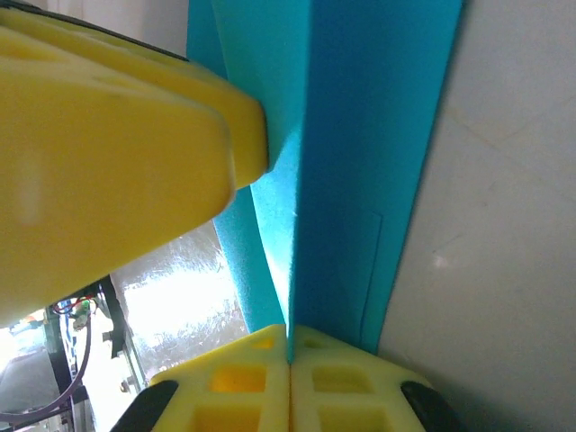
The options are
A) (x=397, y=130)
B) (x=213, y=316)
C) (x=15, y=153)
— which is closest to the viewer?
(x=15, y=153)

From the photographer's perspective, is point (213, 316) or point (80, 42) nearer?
point (80, 42)

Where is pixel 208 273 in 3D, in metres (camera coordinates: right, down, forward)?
(-0.033, 0.024, 0.149)

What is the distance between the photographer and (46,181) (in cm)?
4.0

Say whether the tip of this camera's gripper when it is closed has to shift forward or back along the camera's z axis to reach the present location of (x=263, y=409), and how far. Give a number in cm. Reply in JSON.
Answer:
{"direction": "back", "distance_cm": 3.7}

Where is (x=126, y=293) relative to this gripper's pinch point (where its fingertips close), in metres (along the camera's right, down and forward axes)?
(-0.132, 0.030, 0.193)

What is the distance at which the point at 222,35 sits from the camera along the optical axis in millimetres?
86

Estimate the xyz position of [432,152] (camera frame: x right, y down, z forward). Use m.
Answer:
(0.026, -0.011, 0.062)

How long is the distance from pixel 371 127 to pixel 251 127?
23mm

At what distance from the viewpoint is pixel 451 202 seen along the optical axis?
0.200 ft

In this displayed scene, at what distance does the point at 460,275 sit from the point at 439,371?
20mm

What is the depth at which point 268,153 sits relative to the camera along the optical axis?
0.077 metres

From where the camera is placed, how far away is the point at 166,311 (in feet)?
0.671

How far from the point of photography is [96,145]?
4.2 centimetres

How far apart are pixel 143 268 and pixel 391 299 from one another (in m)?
0.199

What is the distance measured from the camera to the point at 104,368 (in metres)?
0.442

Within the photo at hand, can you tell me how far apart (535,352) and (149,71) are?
0.081 metres

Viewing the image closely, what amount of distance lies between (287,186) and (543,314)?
4.9 cm

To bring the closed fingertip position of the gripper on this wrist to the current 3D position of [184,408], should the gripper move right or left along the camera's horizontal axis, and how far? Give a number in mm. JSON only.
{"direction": "left", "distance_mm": 18}

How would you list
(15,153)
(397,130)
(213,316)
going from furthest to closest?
(213,316)
(397,130)
(15,153)

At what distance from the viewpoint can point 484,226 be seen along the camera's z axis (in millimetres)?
57

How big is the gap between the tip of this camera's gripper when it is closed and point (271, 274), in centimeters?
1.9

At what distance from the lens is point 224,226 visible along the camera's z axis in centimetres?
11.3

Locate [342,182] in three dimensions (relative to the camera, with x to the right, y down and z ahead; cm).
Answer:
(1.1, -0.7, 7.0)

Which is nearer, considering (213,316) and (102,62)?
(102,62)

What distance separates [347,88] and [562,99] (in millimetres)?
32
